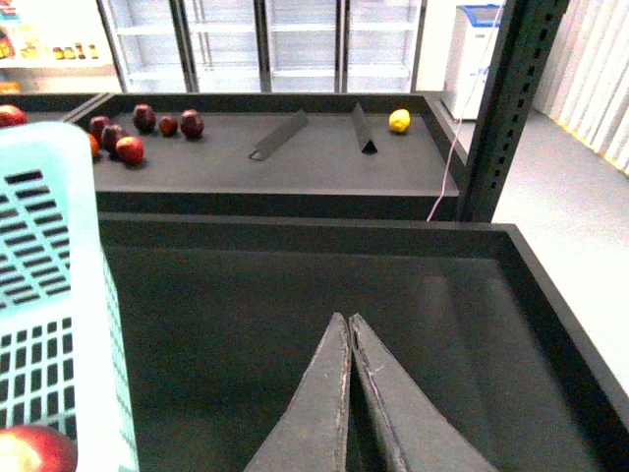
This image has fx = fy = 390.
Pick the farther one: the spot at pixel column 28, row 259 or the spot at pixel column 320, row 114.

the spot at pixel column 320, row 114

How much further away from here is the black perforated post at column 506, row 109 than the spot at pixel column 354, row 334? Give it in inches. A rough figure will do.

~21 in

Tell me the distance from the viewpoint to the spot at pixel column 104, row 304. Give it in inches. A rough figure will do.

~8 in

